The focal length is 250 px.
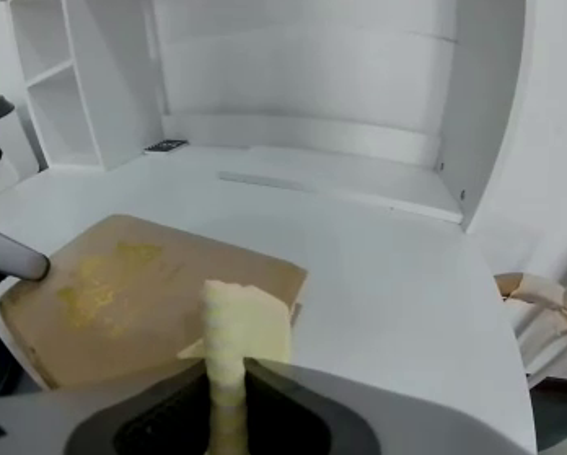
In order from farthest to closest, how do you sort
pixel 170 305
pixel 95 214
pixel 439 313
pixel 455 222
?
pixel 455 222
pixel 95 214
pixel 439 313
pixel 170 305

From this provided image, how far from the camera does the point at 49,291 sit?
0.136 metres

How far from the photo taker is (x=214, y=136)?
602mm

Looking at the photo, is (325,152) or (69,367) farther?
(325,152)

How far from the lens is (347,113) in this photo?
0.523 metres

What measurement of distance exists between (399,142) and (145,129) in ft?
2.004

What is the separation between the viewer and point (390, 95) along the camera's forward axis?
0.481m

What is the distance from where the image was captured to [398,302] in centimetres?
22.6

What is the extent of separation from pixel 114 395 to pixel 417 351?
0.706 ft

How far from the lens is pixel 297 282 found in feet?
0.546

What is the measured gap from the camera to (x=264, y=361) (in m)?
0.095

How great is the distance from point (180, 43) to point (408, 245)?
0.673 metres

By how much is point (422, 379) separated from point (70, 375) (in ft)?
0.797

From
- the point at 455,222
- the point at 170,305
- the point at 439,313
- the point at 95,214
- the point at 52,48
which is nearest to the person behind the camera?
the point at 170,305

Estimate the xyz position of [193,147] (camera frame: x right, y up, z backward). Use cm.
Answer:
(-23.1, 21.4, -60.0)

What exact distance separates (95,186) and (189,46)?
42.1cm

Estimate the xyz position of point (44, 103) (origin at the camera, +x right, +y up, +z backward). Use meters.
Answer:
(-0.628, 0.359, -0.438)

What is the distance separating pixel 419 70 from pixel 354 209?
34.7 centimetres

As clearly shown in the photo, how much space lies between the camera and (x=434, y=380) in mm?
163

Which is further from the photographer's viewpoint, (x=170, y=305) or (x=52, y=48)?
(x=52, y=48)

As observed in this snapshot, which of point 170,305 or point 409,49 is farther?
point 409,49

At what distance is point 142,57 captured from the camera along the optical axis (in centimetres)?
48.6

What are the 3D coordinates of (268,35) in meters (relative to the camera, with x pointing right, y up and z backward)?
(-0.017, 0.424, -0.471)
